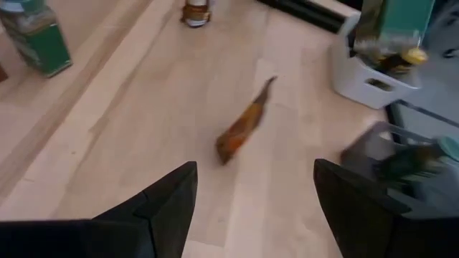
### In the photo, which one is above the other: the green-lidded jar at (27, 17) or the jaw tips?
In the photo, the green-lidded jar at (27, 17) is above the jaw tips.

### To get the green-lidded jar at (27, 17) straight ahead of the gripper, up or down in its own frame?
Go up.

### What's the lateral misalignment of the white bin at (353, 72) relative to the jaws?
Around 22.1 centimeters to the right.

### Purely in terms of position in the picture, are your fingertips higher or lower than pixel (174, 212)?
The fingertips are higher in the picture.

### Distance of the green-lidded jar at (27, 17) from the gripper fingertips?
29.8 centimeters.

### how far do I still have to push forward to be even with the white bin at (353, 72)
Looks like 35.2 centimeters.

